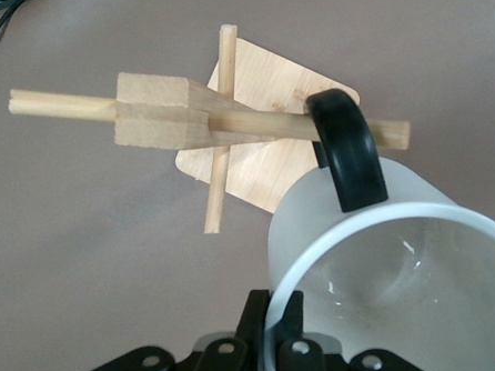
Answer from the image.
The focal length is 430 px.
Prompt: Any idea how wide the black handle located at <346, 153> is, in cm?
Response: 1.6 centimeters

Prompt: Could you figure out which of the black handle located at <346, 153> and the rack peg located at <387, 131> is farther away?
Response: The rack peg

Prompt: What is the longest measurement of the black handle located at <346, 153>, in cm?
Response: 4.3 centimeters

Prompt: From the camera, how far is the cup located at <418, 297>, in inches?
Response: 8.4 inches

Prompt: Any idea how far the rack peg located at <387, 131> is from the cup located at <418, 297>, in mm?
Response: 85 millimeters

